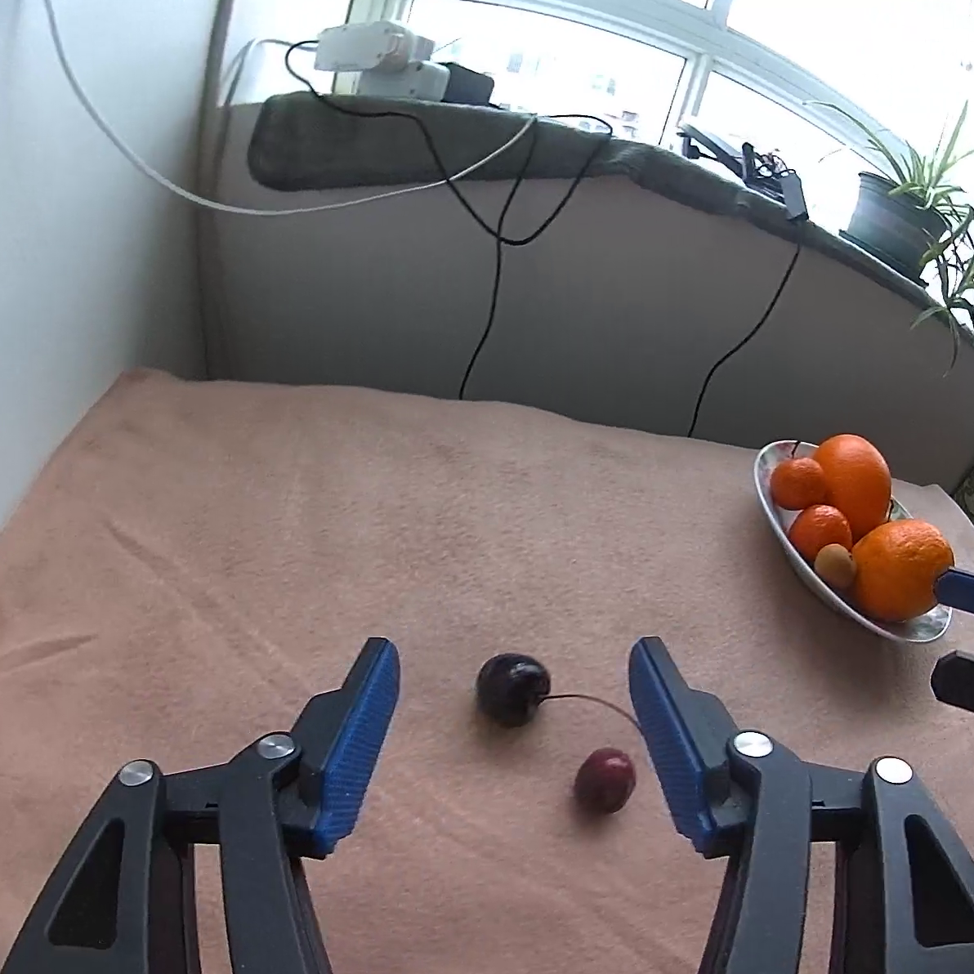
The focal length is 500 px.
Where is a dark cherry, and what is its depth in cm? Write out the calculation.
Position in the image: (513, 685)
Endpoints: (490, 717), (530, 657)
Size in pixels = sqrt((530 - 490)^2 + (717 - 657)^2) = 72 px
Actual size: about 2.7 cm
Depth = focal length * actual size / size in pixels = 500 * 2.7 / 72 = 18.8 cm
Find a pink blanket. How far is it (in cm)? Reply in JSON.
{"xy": [195, 570], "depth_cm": 18.9}
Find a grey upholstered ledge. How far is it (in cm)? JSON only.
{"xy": [304, 143], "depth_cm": 29.0}
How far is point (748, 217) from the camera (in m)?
0.37
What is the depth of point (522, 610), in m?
0.22
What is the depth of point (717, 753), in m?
0.07
